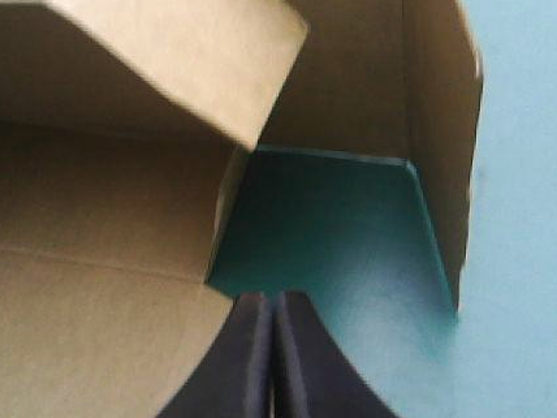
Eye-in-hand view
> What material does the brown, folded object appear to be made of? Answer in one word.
Cardboard
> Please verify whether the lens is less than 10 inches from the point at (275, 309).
yes
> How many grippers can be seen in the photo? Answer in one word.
One
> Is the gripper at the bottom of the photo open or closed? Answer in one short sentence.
The gripper looks closed.
